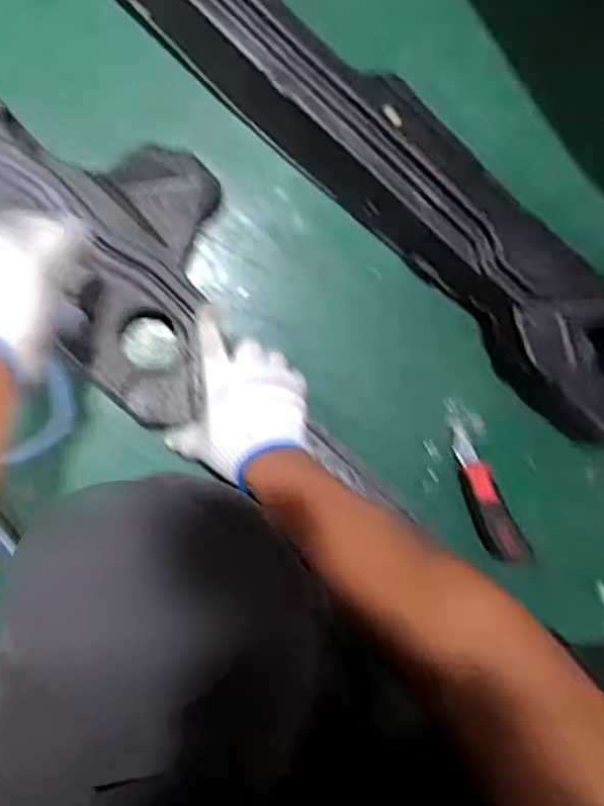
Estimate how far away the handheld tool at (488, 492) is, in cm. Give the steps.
Opposite edges: (452, 426), (521, 563)
True size across the line of sight ≈ 16.8 cm
Size in the image = √((521 − 452)² + (563 − 426)²) = 153 px
Focal length ≈ 670 px
Distance = focal length × true size ÷ size in the image = 670 × 16.8 ÷ 153 = 73.6 cm
